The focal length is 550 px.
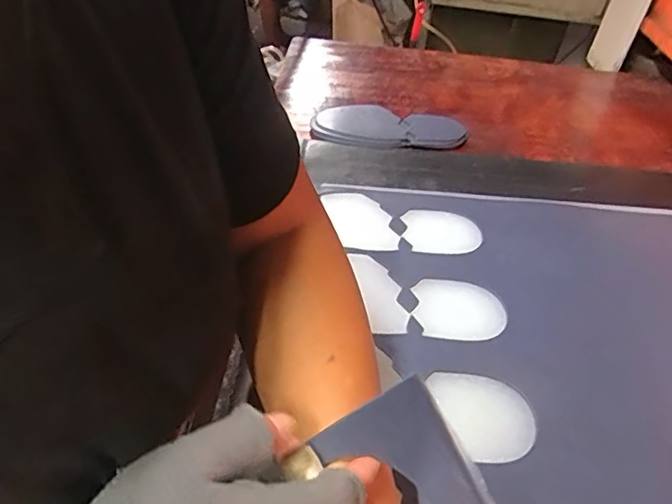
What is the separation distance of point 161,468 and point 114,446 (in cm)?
2.6

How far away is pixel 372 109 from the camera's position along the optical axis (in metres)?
0.828

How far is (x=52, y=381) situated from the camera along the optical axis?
0.645 feet

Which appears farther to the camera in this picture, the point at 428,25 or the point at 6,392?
the point at 428,25

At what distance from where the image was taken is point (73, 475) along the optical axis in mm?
208

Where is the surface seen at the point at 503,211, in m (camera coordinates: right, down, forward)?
(0.197, -0.047, 0.641)

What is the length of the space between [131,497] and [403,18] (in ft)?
8.946

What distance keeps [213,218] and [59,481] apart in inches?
5.21

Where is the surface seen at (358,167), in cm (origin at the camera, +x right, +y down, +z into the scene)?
(2.9, -10.9, 70.5)

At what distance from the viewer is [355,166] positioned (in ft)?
2.318

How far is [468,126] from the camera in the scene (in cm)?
81.7

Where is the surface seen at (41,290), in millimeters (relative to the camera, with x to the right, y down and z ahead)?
(-104, 13, 193)

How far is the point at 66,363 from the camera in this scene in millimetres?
201

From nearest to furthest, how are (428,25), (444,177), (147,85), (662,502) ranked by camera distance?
(147,85)
(662,502)
(444,177)
(428,25)

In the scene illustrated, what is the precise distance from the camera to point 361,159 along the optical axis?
71.6 cm

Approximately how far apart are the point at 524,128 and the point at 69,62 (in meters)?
0.765

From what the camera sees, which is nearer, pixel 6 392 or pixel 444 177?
pixel 6 392

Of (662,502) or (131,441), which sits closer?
(131,441)

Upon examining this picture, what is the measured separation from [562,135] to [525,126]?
0.056 metres

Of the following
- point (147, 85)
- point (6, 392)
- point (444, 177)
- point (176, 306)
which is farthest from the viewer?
point (444, 177)

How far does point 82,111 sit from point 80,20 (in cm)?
3.2

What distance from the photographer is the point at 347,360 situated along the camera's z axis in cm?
30.6

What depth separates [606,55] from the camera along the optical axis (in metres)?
1.150
